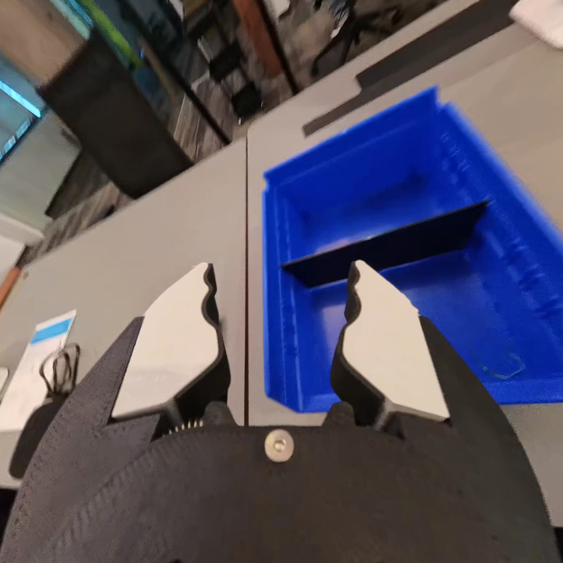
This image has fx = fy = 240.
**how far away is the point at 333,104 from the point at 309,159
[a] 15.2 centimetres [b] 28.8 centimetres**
b

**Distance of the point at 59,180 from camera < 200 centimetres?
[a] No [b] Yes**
a

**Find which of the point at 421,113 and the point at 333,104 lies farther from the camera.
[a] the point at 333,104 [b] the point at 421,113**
a

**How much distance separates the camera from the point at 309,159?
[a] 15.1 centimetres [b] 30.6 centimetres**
b

